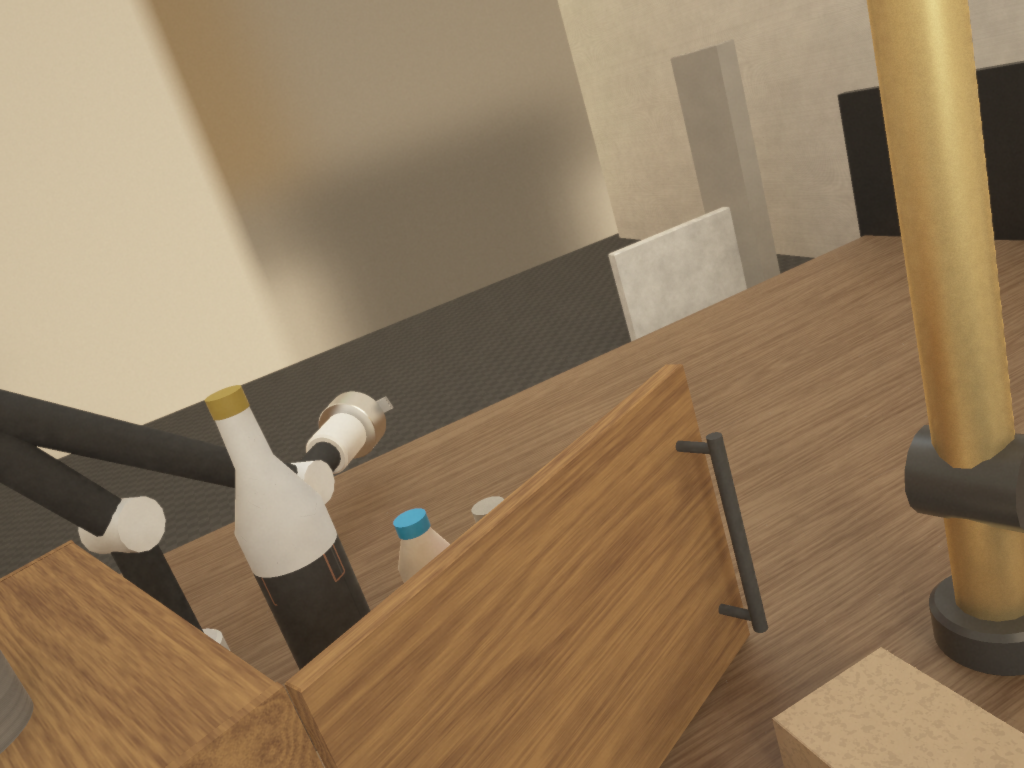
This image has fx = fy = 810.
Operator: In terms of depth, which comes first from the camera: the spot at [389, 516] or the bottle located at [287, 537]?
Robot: the bottle located at [287, 537]
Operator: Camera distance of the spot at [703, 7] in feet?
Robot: approximately 12.1 ft
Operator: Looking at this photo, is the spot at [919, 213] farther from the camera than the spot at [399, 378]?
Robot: no
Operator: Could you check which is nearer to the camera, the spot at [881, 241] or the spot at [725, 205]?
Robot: the spot at [881, 241]
